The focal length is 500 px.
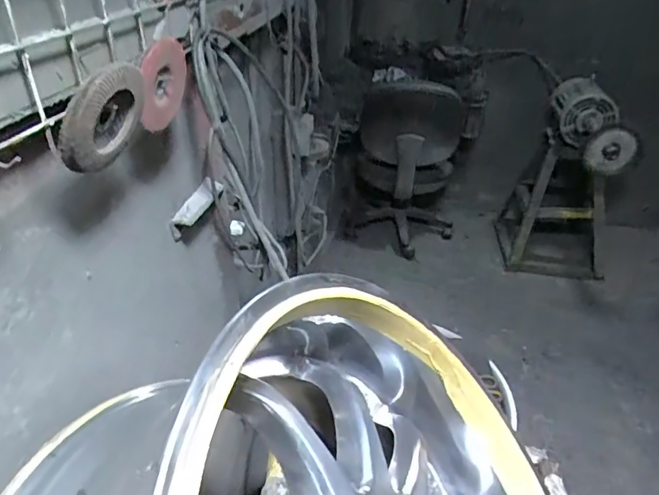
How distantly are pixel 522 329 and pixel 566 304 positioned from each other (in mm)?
249

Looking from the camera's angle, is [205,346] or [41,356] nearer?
[41,356]

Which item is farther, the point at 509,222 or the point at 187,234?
the point at 509,222

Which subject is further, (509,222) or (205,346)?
(509,222)

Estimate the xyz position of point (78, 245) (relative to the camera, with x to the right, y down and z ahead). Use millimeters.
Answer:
(-255, -2, 502)

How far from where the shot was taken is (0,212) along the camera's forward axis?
1.346ft

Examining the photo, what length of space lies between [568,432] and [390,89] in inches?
48.37

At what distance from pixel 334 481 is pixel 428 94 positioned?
156.6cm

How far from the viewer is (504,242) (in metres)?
2.036

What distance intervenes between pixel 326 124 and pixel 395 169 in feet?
1.328

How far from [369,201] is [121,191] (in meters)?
1.601

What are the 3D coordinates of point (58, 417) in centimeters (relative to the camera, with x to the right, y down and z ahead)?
(-27.2, 17.0, 49.6)

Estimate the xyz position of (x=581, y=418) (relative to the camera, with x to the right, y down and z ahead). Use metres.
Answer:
(0.737, 0.499, 1.450)

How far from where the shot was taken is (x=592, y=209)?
1.849 metres

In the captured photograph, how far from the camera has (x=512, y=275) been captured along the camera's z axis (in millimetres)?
1934

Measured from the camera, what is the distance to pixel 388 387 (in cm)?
55.2

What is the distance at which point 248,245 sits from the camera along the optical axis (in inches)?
33.87

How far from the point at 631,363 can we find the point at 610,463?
16.48 inches

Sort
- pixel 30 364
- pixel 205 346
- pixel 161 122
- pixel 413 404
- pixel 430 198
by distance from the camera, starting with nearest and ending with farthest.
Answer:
pixel 30 364 < pixel 161 122 < pixel 413 404 < pixel 205 346 < pixel 430 198

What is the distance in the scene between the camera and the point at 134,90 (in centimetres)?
43.1

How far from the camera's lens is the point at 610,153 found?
151.7 cm

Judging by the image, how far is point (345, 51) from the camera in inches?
70.95

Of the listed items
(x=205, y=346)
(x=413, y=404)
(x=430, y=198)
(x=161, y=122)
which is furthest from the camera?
(x=430, y=198)
